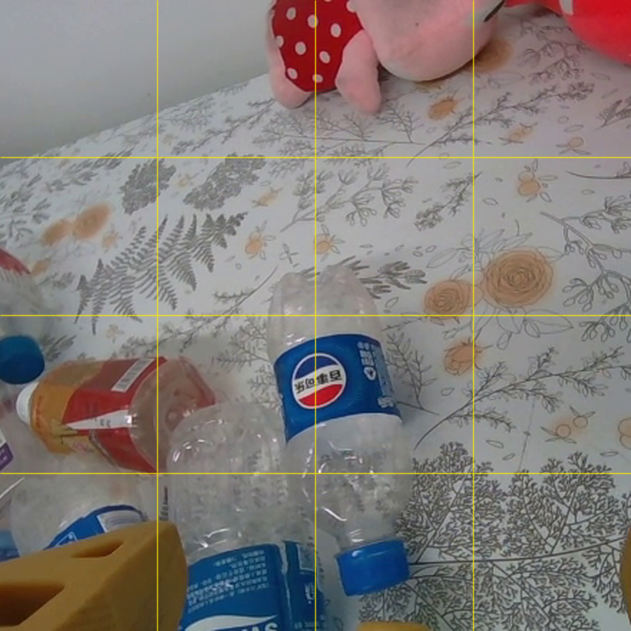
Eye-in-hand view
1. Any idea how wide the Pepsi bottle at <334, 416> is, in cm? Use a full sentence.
The span of the Pepsi bottle at <334, 416> from edge to edge is 5.3 cm.
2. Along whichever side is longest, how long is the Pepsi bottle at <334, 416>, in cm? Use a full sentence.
The physical length of the Pepsi bottle at <334, 416> comes to roughly 14.8 cm.
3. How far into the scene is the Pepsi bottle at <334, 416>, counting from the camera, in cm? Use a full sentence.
The z-distance from the camera to the Pepsi bottle at <334, 416> is 25.1 cm.
